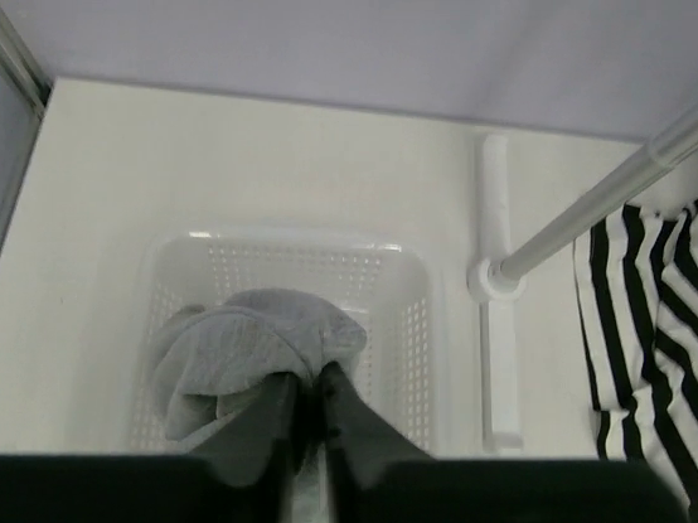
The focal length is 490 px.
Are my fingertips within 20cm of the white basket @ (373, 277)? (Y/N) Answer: N
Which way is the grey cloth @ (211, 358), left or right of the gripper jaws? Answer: left
